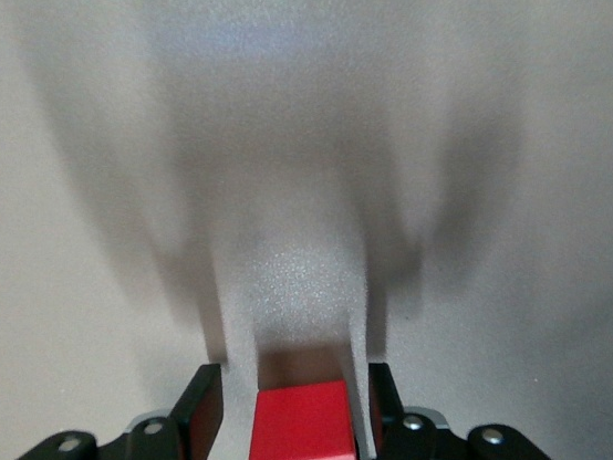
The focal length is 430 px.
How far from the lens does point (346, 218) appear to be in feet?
0.47

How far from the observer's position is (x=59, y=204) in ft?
0.47

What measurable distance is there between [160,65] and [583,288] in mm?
162

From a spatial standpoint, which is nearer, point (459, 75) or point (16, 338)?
point (459, 75)

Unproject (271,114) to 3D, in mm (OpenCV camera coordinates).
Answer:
(-11, -35, 131)

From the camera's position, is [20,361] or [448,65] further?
[20,361]

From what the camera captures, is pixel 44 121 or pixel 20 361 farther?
pixel 20 361

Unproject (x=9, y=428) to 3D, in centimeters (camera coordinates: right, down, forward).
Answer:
(-12.1, 8.1, 17.9)

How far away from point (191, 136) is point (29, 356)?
4.27 inches

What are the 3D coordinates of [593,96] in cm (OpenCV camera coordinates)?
(8.8, -4.1, 12.7)

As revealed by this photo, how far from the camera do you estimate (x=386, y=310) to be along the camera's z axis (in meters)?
0.16

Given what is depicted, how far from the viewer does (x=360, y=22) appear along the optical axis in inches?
4.77

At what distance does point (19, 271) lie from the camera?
0.499 ft

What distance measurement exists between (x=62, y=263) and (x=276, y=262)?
7.4cm

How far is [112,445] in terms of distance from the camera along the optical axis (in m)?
0.12

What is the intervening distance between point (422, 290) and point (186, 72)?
0.348ft

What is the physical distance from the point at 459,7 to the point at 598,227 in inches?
3.46

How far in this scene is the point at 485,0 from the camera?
118 millimetres

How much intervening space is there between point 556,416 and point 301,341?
0.11 meters

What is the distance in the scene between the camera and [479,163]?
0.14 metres

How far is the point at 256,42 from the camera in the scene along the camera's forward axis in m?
0.12
